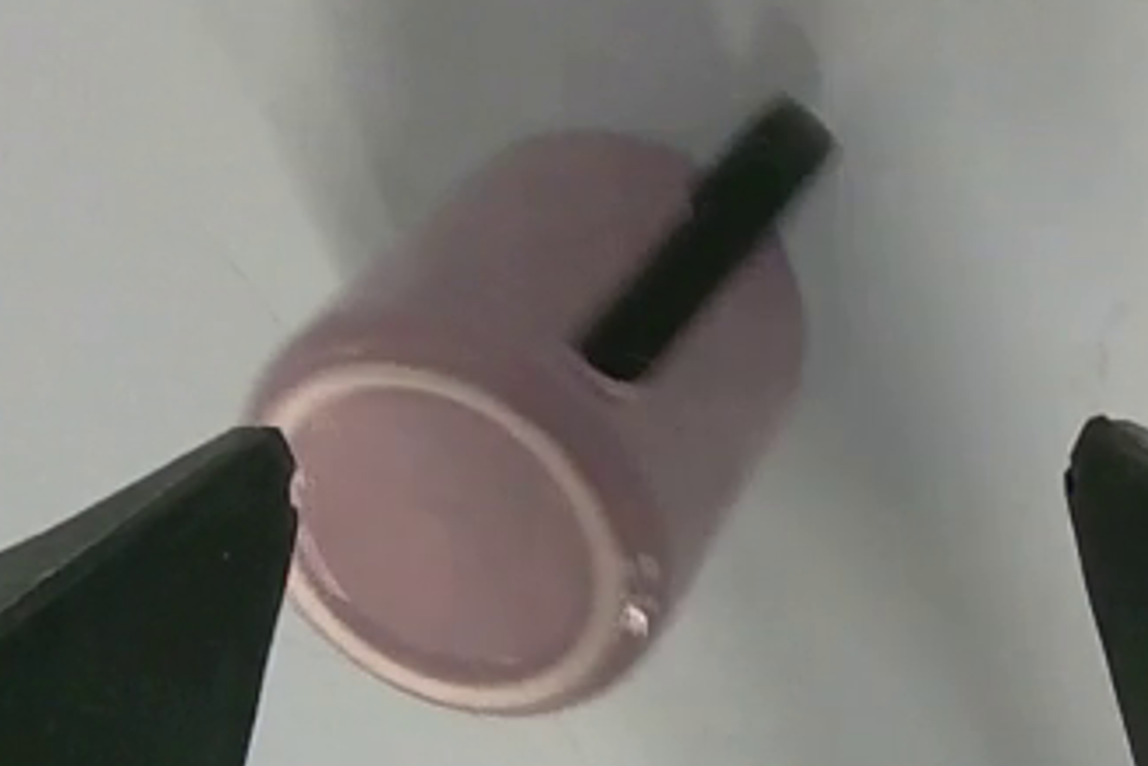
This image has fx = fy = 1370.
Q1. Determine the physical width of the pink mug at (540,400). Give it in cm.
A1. 7.8cm

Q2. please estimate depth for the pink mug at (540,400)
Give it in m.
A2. 0.217m

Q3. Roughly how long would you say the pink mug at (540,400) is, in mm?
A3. 116mm

